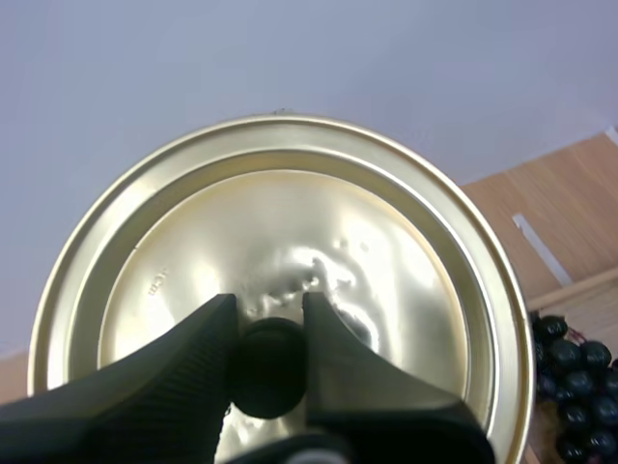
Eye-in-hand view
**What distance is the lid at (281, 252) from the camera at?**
15.1 centimetres

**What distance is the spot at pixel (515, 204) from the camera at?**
42.0 centimetres

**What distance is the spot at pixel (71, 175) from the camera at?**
23.8 centimetres

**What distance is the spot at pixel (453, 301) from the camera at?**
14.3 centimetres

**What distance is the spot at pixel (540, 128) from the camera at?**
39.5 centimetres

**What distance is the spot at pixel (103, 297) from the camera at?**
14.8 centimetres

